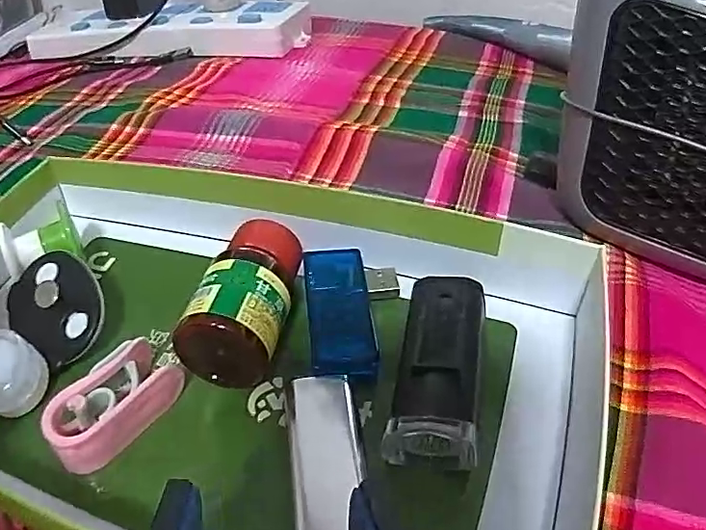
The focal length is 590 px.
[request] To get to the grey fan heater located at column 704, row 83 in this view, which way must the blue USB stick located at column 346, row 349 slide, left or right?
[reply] right
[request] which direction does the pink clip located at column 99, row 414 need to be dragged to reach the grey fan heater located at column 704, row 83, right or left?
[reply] right
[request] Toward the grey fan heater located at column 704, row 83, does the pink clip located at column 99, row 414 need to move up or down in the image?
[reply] up
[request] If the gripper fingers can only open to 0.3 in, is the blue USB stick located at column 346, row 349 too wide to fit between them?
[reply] Yes.
